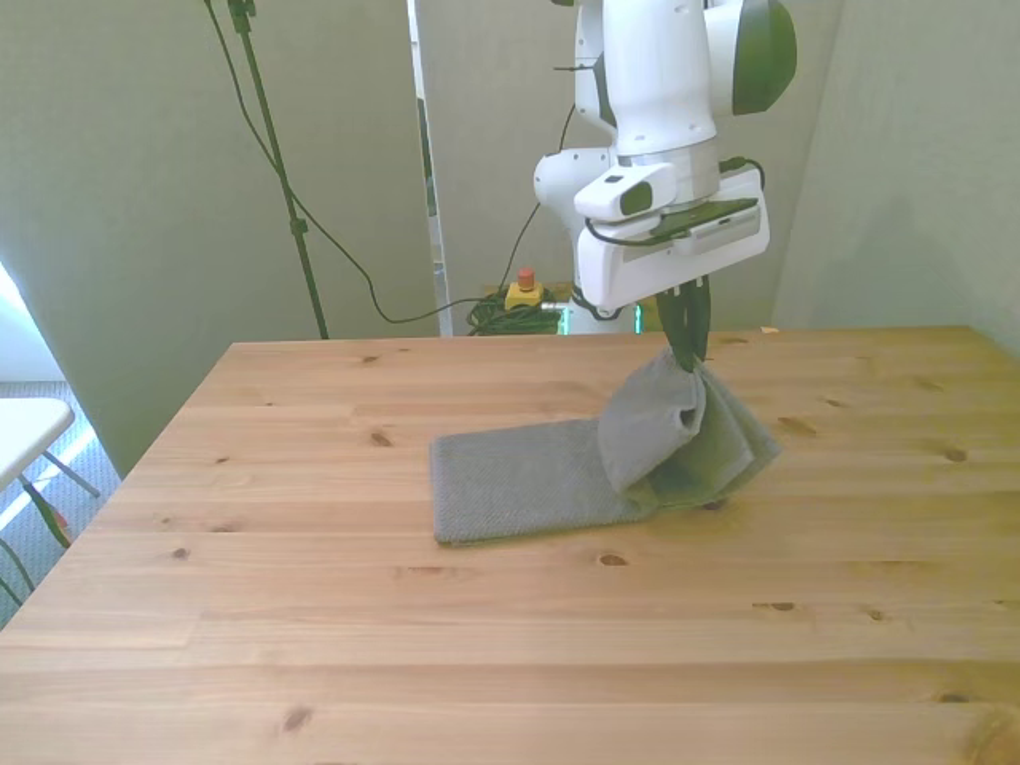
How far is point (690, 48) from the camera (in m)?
0.492
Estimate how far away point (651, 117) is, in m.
0.514
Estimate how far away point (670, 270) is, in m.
0.581
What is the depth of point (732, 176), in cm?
59.4
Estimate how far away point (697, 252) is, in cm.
58.8
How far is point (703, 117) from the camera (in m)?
0.522
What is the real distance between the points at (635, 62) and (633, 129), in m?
0.051
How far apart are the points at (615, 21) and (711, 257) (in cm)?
22.2
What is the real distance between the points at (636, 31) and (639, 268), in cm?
18.9
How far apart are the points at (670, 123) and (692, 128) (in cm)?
2.0
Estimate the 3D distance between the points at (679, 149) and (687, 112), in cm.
3.2
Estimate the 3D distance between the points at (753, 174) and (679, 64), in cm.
15.7
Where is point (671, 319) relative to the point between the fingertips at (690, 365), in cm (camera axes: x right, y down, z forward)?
-2.9, -4.4, -3.6
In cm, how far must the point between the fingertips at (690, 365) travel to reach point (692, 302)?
7.3
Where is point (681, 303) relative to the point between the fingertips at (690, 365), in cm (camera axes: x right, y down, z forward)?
-2.2, -5.9, -4.4
